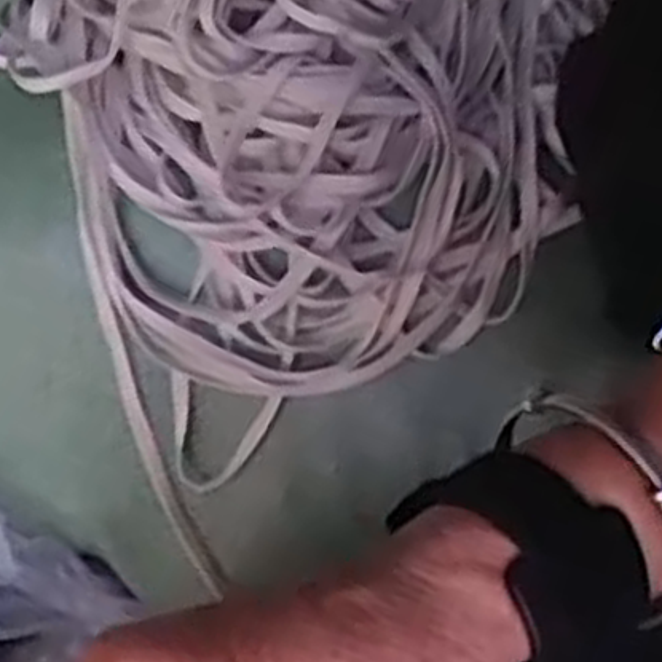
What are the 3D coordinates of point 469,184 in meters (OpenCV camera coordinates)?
(0.064, -0.068, 0.582)

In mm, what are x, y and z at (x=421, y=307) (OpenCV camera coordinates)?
(42, -11, 579)

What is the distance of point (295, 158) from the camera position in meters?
0.55

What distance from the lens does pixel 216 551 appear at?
2.082 feet

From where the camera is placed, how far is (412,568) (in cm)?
29.0

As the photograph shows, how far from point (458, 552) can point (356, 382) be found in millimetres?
290

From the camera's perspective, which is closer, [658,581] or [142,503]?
[658,581]

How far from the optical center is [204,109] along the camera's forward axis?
1.785ft

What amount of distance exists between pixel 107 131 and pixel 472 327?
19.0 cm

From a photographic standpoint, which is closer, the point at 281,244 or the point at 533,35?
the point at 281,244

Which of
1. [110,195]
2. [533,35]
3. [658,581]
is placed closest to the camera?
[658,581]

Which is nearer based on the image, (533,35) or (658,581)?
(658,581)

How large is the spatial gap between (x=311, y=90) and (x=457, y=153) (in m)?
0.08

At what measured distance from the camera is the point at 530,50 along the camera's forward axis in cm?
61.9

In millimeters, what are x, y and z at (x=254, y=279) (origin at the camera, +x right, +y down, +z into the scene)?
(-35, -23, 568)

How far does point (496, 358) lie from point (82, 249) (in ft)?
0.64

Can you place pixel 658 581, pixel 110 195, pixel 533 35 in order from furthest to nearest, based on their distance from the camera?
pixel 533 35
pixel 110 195
pixel 658 581

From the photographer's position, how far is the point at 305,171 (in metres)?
0.55

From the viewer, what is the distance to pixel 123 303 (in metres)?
0.57

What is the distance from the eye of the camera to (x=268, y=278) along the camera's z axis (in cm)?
57.2

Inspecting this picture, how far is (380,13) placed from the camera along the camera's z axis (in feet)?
1.87

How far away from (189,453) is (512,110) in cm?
22.7

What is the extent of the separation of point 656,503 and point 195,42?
12.58 inches
